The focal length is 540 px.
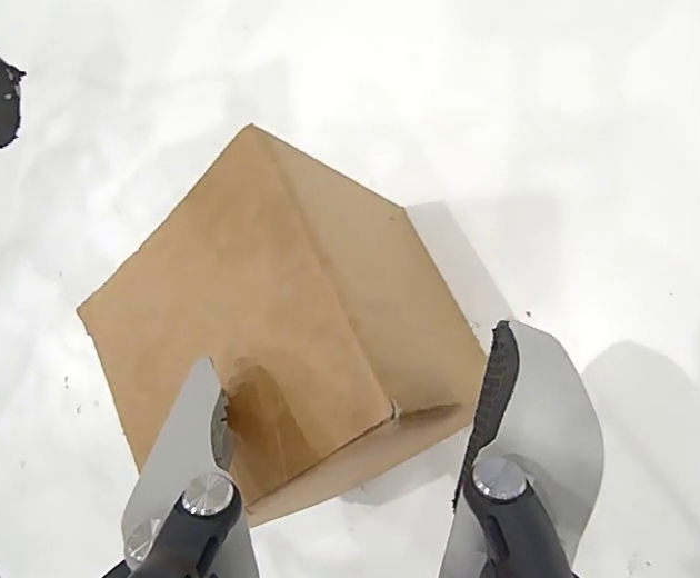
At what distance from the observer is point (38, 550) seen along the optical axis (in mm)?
308

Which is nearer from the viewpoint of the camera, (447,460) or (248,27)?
(447,460)

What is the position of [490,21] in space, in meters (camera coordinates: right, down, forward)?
(0.046, -0.090, 0.185)

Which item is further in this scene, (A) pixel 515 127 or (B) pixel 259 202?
(A) pixel 515 127

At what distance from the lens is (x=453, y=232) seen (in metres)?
0.18

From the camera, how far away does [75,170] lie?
0.32 meters

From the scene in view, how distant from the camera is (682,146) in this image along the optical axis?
0.15 meters

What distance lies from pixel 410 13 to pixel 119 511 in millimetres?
268

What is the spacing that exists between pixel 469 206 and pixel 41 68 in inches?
12.31

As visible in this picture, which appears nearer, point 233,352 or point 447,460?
point 233,352

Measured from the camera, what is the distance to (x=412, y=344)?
134mm

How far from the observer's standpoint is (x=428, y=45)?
0.20 m

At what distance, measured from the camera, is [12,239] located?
0.35 meters

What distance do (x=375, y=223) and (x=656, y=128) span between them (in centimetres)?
8.7

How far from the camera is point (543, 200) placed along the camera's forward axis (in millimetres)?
167

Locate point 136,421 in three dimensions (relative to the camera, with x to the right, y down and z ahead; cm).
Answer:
(-5.9, 3.6, 14.1)

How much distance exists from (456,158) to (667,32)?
72mm

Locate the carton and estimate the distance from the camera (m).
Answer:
[246, 277], 0.123 m
